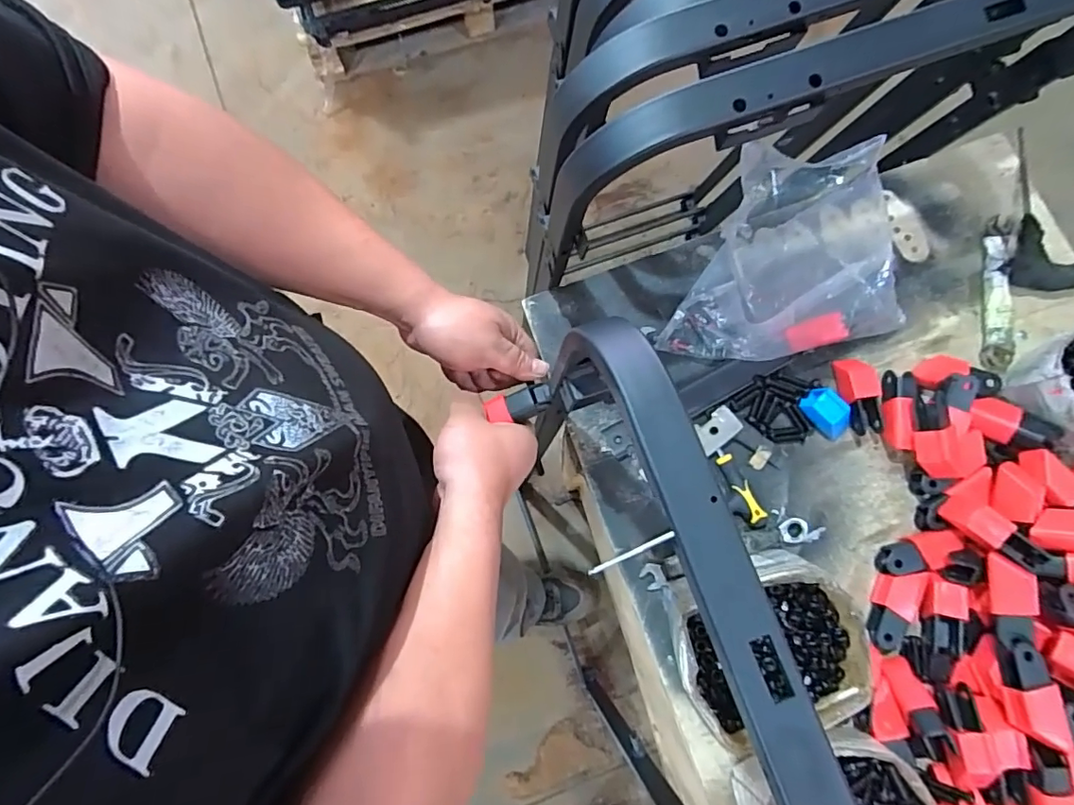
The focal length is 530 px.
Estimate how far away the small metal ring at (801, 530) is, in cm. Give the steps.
Opposite edges: (779, 523), (818, 539)
Actual span across the view ≈ 4.5 cm
Span in pixels = √((818 - 779)² + (539 - 523)²) = 42 px
Depth = focal length × actual span / span in pixels = 530 × 4.5 / 42 = 56.8 cm
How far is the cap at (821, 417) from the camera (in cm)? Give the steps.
Opposite edges: (808, 392), (846, 430)
Actual span across the view ≈ 6.0 cm
Span in pixels = √((846 - 808)² + (430 - 392)²) = 54 px
Depth = focal length × actual span / span in pixels = 530 × 6.0 / 54 = 58.9 cm
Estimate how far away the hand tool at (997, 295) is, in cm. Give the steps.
Opposite edges: (1001, 216), (996, 373)
Actual span across the view ≈ 17.8 cm
Span in pixels = √((1001 - 996)² + (373 - 216)²) = 157 px
Depth = focal length × actual span / span in pixels = 530 × 17.8 / 157 = 60.1 cm
